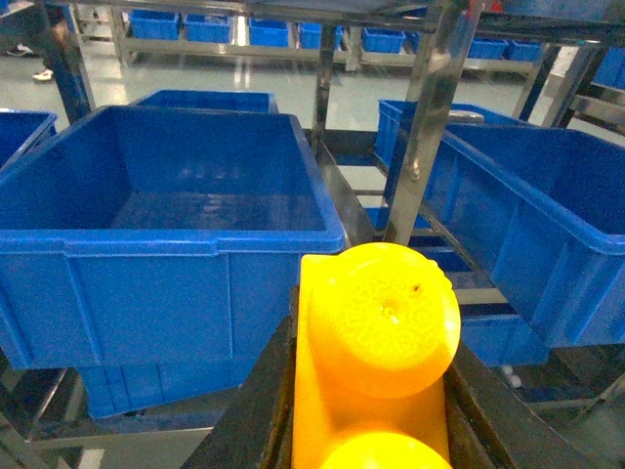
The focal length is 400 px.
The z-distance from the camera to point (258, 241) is 14 in.
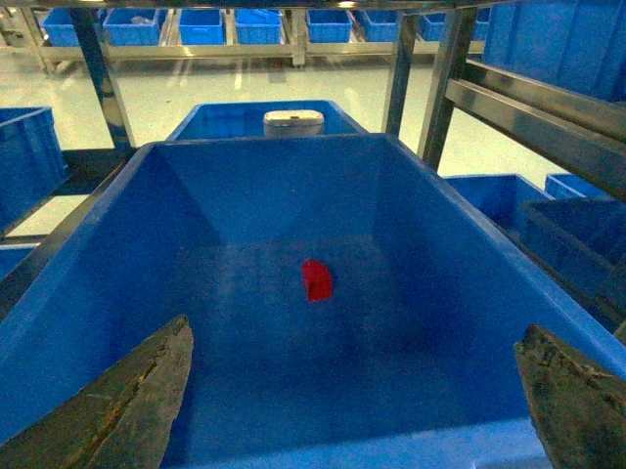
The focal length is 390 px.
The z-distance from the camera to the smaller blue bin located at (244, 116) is 38 in.
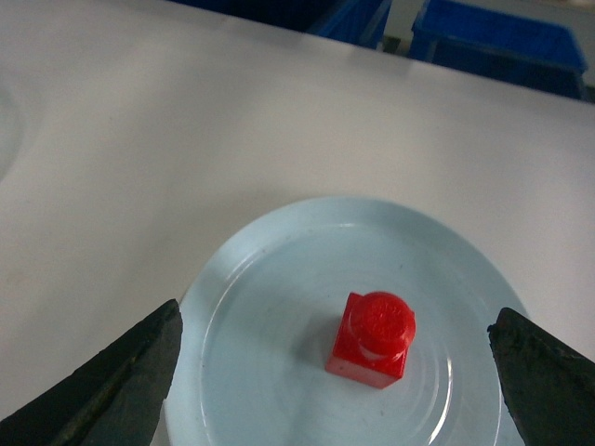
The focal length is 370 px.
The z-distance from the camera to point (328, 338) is 8 in.
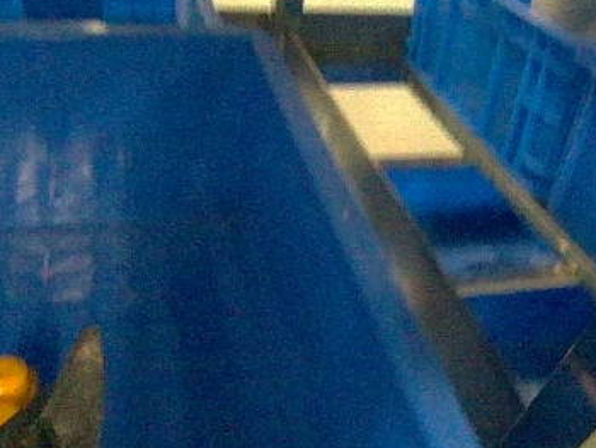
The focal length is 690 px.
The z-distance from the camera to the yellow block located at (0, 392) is 15 in.
